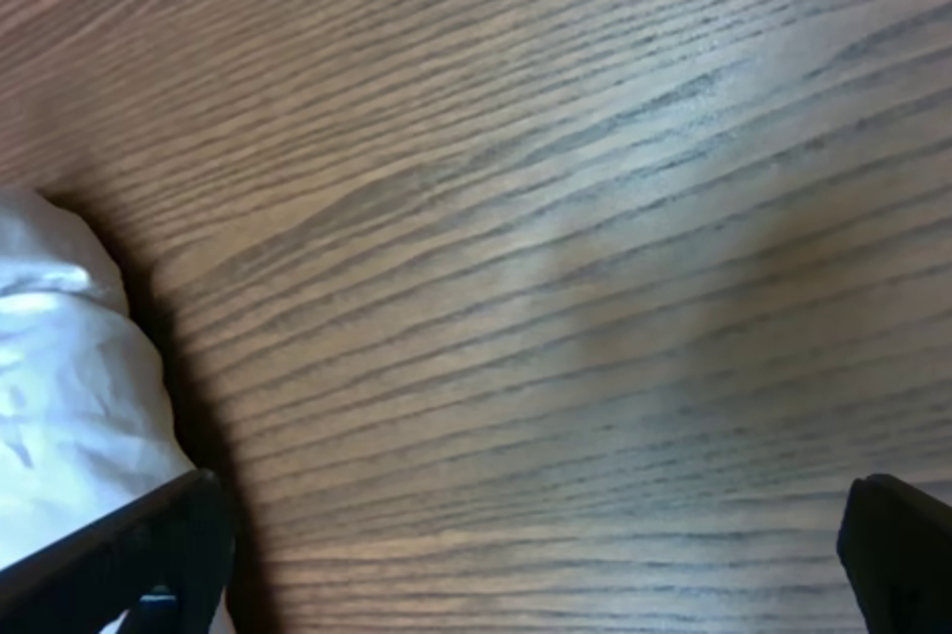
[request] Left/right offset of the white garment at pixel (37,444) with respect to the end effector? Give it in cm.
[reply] 16.3 cm left.
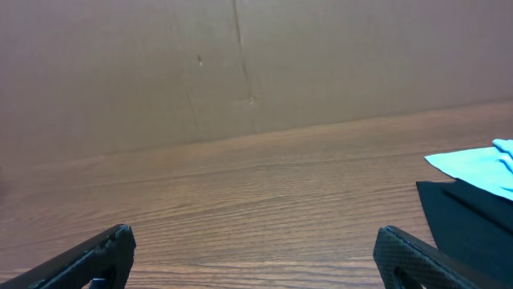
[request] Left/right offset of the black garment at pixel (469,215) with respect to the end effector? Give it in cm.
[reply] 24.9 cm right.
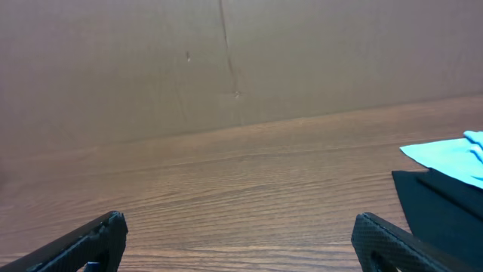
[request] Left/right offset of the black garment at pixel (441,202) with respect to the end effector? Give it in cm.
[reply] 24.9 cm right.
